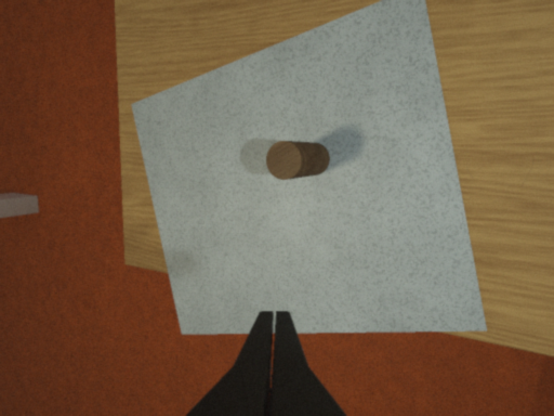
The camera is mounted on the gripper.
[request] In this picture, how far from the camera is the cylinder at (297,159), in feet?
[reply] The camera is 1.2 feet from the cylinder at (297,159).
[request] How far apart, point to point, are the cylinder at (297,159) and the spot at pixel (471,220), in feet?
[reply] ~0.6 feet
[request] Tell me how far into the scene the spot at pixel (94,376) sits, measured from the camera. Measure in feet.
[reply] Maybe 6.8 feet.
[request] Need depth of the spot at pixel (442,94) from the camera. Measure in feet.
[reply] Looks like 1.2 feet.
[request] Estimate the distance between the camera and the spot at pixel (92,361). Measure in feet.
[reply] Roughly 6.8 feet from the viewpoint.
